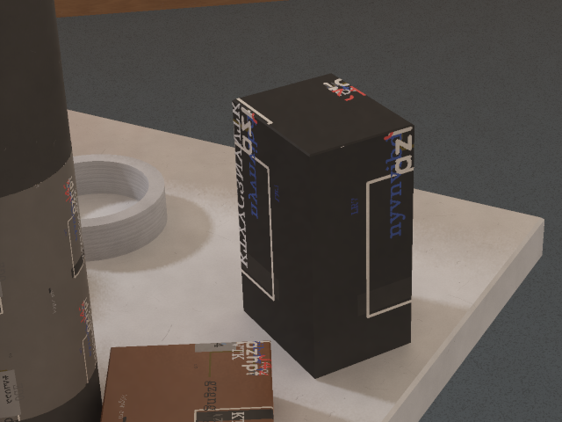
- measured depth of the box at column 325, row 221: 0.674 metres.
- the box at column 325, row 221 max extent: 0.156 metres.
